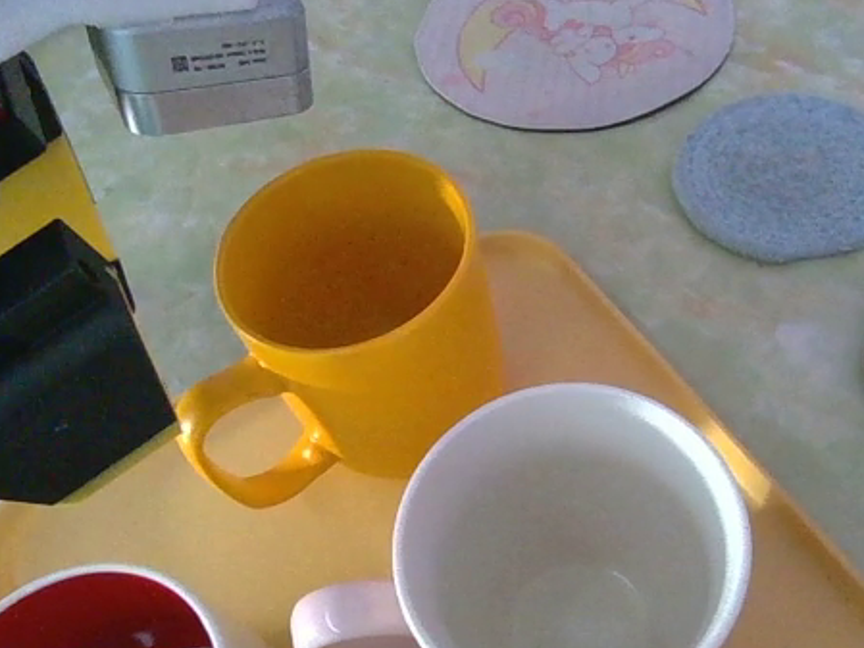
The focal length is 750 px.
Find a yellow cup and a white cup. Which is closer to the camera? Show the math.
Yellow cup: at (351, 272), depth ≈ 28.5 cm
White cup: at (572, 541), depth ≈ 25.0 cm
Depths: 25.0 < 28.5
Closer to the camera: white cup
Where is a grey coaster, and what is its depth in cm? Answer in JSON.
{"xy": [786, 177], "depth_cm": 34.9}
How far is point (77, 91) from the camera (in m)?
0.45
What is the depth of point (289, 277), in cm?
26.4
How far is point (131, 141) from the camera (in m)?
0.42
